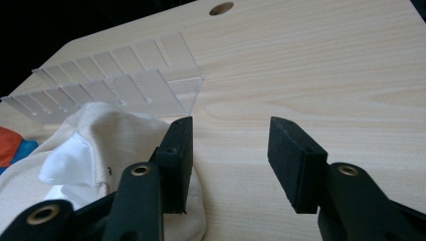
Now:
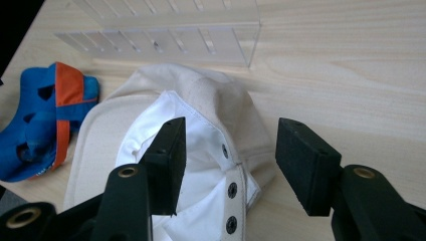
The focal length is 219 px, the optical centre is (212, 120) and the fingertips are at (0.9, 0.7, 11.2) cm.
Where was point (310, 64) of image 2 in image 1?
[247, 106]
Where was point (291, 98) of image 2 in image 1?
[230, 140]
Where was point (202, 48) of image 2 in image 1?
[138, 97]
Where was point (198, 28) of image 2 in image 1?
[128, 74]
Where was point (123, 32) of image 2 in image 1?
[62, 88]
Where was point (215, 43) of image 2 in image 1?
[146, 88]
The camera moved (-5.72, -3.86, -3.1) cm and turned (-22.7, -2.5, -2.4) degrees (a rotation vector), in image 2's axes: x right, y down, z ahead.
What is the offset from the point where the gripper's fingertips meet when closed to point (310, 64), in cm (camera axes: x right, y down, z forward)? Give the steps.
Match in image 1: (247, 106)
Lens distortion: small
Corrected for the turn = (247, 106) rotated by (22.7, 2.5, 2.4) degrees = (264, 13)
Shift in y = 13 - 64 = -51 px
Pixels from centre = 13 - 120 = -107 px
Depth = (focal length × move down - pixels from centre × move ahead) / shift = (219 × (-3.86) - (-107) × (-3.1)) / (-51) = (-845.34 - 331.7) / (-51) = -1177.04 / (-51) = 23.1 cm
Right of the camera = (x - centre x) × depth / focal length = (310 - 212) × 23.1 / 219 = 10.3 cm
Down from the camera = (y - centre y) × depth / focal length = (64 - 120) × 23.1 / 219 = -5.9 cm
From the fingertips = (right, down, depth) - fingertips = (10.3, -5.9, 23.1) - (0.9, 0.7, 11.2) = (9.4, -6.6, 11.9) cm
Is that point where the fingertips would close? no
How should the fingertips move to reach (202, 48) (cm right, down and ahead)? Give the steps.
Match in image 1: (138, 97)
Lens distortion: small
Corrected for the turn = (138, 97) rotated by (22.7, 2.5, 2.4) degrees = (143, -2)
Shift in x = 143 - 202 = -59 px
Pixels from centre = 143 - 212 = -69 px
Depth = (focal length × move right - pixels from centre × move ahead) / shift = (219 × (-5.72) - (-69) × (-3.1)) / (-59) = (-1252.68 - 213.9) / (-59) = -1466.58 / (-59) = 24.9 cm
Right of the camera = (x - centre x) × depth / focal length = (202 - 212) × 24.9 / 219 = -1.1 cm
Down from the camera = (y - centre y) × depth / focal length = (48 - 120) × 24.9 / 219 = -8.2 cm
From the fingertips = (right, down, depth) - fingertips = (-1.1, -8.2, 24.9) - (0.9, 0.7, 11.2) = (-2.0, -8.9, 13.7) cm
Is that point where the fingertips would close? no
